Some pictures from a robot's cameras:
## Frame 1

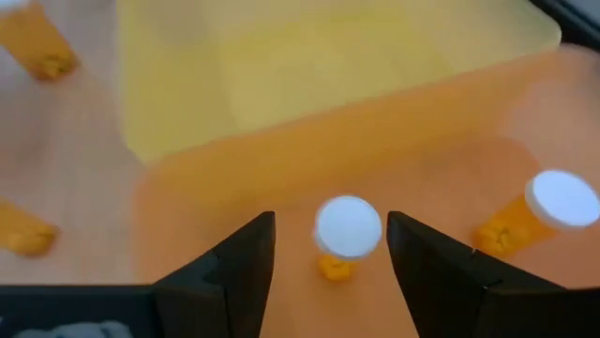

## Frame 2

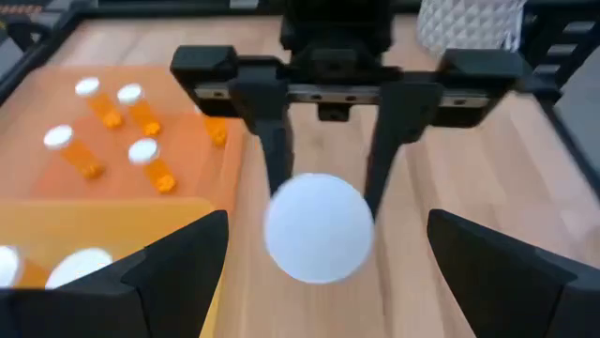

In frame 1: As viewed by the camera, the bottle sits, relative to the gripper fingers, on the left.
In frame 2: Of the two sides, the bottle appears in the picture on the left.
